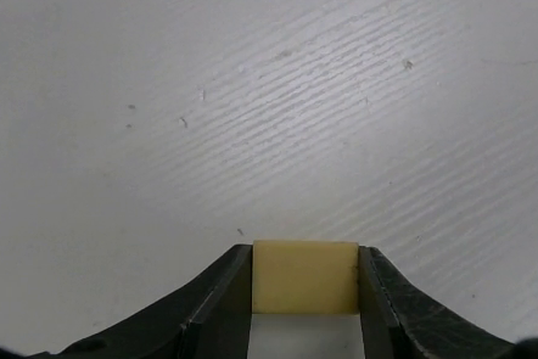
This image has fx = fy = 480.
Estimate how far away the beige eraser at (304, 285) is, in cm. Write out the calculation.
Physical size: about 2.1 cm
Edge pixels: (304, 242), (304, 313)
Apparent size = 313 - 242 = 71 px
Distance from the camera = focal length * physical size / apparent size = 480 * 2.1 / 71 = 14.2 cm
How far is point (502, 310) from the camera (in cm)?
17.2
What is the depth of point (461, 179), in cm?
17.4
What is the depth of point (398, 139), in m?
0.174
